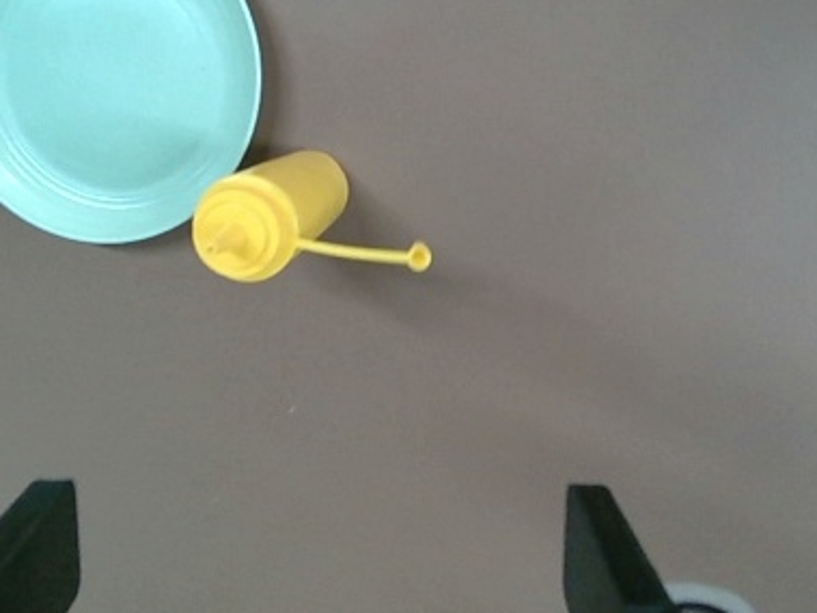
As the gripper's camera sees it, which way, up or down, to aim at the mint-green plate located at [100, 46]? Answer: up
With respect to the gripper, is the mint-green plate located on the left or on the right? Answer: left
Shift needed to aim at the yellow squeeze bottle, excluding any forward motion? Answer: left 3.7 centimetres; up 3.2 centimetres
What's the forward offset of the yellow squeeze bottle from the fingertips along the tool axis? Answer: around 19.5 centimetres
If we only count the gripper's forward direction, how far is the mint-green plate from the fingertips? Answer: around 35.1 centimetres
